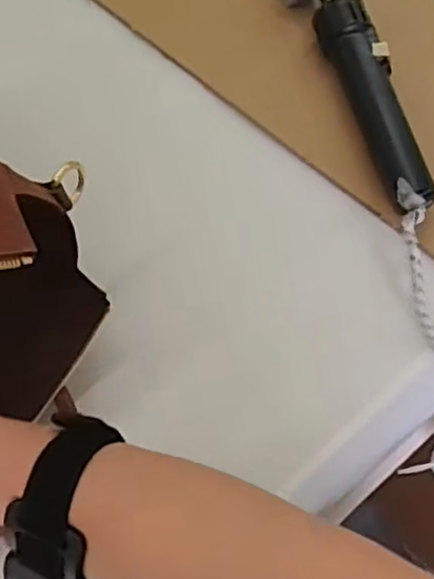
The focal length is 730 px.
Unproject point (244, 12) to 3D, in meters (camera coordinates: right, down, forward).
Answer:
(0.022, -0.214, 0.573)

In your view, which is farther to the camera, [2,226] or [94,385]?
[94,385]

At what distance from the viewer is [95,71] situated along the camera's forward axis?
0.542m

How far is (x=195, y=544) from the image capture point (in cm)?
24.8

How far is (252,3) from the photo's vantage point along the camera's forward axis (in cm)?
57.5

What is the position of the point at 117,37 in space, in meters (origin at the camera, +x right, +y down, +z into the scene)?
(-0.075, -0.189, 0.555)

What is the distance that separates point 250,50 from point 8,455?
0.383 m

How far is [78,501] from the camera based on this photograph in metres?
0.271

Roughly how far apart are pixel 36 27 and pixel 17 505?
1.291 ft

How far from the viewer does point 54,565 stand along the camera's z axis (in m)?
0.277

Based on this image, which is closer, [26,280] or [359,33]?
[26,280]

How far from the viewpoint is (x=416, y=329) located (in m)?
0.472

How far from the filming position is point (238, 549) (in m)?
0.241

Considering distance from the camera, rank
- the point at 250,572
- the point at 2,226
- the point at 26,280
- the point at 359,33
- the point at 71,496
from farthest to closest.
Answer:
1. the point at 359,33
2. the point at 26,280
3. the point at 2,226
4. the point at 71,496
5. the point at 250,572

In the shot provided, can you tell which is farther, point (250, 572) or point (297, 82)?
point (297, 82)

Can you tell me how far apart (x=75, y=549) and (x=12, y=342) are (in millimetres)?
176

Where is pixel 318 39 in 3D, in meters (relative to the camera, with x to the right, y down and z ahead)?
(0.075, -0.185, 0.547)

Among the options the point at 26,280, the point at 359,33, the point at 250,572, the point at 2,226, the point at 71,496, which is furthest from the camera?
the point at 359,33

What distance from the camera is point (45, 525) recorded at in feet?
0.906

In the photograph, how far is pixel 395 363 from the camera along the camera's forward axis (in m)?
0.465

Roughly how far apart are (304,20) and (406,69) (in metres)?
0.088

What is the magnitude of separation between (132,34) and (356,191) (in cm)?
20.9

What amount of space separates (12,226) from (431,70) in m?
0.345
